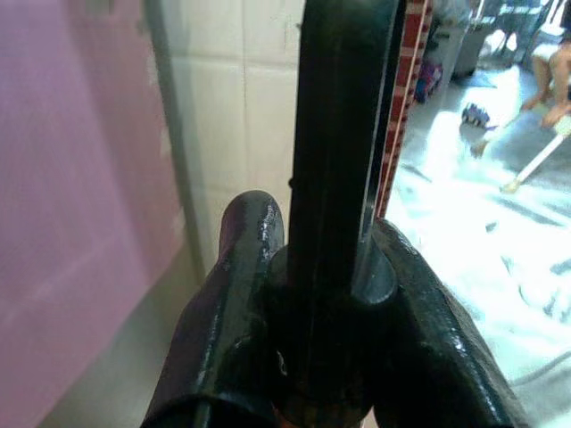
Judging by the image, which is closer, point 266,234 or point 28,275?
point 266,234

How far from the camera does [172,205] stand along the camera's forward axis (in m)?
0.556

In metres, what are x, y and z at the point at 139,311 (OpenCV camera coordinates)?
(-0.209, 0.139, 0.512)

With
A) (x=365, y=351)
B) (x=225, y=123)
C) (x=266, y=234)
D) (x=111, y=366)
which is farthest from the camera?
(x=225, y=123)

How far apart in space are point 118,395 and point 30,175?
0.335 metres

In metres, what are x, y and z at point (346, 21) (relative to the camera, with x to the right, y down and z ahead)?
(0.008, -0.027, 0.052)

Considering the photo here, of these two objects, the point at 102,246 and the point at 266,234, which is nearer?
the point at 266,234

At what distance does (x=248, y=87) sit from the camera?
1.791 ft

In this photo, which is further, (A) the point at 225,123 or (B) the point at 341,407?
(A) the point at 225,123

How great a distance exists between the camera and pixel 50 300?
0.361 m

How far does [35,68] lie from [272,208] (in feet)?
1.095

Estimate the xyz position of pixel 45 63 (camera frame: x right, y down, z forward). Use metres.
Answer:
(-0.218, -0.135, 0.325)

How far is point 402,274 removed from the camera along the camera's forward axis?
2.60 inches

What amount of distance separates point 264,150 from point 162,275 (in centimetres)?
25.5

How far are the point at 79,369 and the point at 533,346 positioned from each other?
3.590 feet

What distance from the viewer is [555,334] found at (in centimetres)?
102.2

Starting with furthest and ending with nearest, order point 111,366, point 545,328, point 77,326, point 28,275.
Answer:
1. point 545,328
2. point 111,366
3. point 77,326
4. point 28,275

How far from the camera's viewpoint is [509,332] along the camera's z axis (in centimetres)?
102.4

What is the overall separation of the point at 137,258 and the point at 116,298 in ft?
0.192

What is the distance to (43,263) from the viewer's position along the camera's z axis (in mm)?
348

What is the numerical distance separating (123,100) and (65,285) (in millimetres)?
217

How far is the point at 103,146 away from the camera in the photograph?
1.323ft

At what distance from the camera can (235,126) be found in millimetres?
590
